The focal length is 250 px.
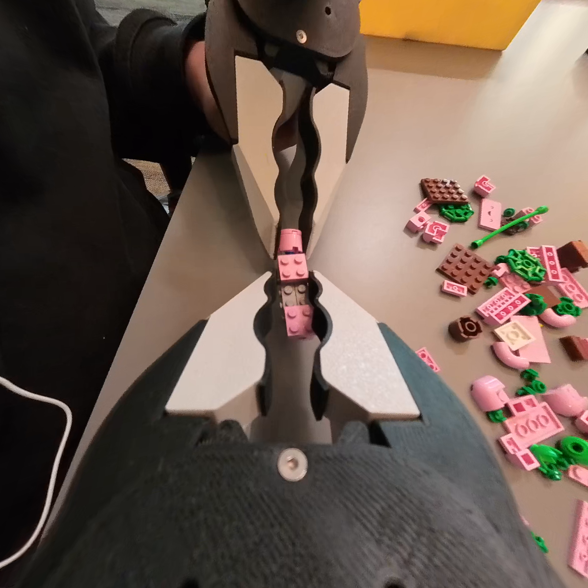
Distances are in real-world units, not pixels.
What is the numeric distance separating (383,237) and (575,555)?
0.670 feet

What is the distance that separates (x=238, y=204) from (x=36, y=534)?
233mm

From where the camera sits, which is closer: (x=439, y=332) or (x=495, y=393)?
(x=495, y=393)

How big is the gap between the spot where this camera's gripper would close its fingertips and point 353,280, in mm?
56

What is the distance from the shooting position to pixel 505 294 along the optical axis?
18.0 cm

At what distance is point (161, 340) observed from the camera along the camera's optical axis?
162mm

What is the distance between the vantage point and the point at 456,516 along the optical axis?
4.3 cm

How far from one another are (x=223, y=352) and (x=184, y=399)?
1.8 centimetres

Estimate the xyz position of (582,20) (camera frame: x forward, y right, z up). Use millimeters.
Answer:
(384, 449, 425)

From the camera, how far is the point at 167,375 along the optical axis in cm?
7.2

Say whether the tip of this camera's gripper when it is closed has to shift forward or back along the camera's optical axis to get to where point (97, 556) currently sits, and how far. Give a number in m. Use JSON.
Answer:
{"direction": "back", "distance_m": 0.114}

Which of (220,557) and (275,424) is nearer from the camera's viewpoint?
(220,557)

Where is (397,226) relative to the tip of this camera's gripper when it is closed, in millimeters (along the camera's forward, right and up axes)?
(55, 88, 43)

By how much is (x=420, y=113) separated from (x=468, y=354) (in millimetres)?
265

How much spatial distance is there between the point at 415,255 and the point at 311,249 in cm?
9.4

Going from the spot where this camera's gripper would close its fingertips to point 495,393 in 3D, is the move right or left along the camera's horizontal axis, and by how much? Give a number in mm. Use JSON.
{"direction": "right", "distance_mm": 119}

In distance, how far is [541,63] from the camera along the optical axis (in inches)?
12.83

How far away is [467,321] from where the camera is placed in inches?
6.59

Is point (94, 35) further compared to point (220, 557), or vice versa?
point (94, 35)

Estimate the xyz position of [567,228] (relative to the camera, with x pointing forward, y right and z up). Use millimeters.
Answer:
(213, 236, 56)

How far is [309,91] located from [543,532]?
27.9cm

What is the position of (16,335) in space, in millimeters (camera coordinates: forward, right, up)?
(128, -144, -22)

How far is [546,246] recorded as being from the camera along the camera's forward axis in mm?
192

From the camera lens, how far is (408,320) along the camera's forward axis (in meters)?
0.174

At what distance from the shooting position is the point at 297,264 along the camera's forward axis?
0.471ft

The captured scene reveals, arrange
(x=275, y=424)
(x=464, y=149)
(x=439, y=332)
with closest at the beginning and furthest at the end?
(x=275, y=424)
(x=439, y=332)
(x=464, y=149)

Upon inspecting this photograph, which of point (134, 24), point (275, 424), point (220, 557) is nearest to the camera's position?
point (220, 557)
